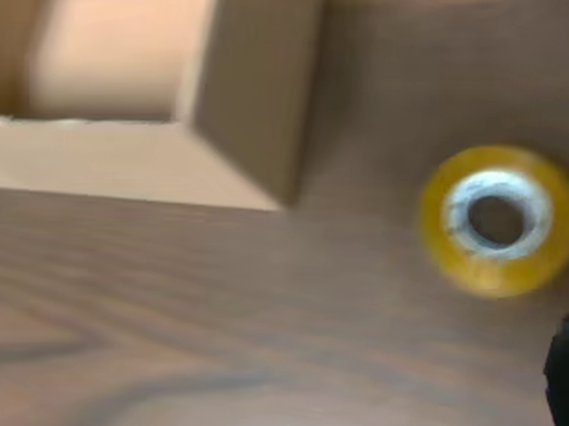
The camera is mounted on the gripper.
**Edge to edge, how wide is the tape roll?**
5.5 centimeters.

